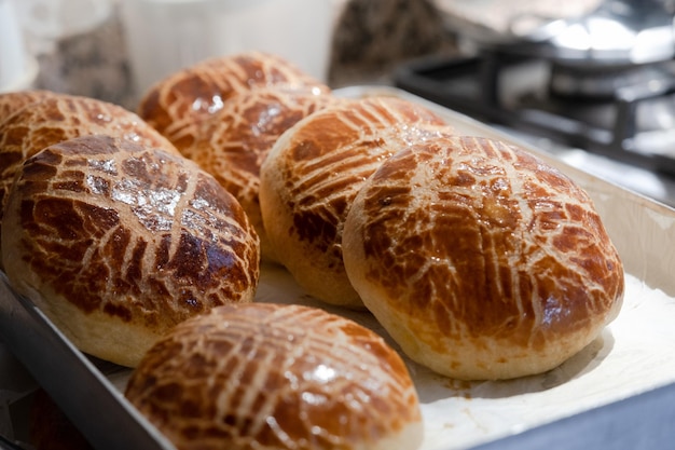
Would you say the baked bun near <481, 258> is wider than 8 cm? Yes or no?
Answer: Yes.
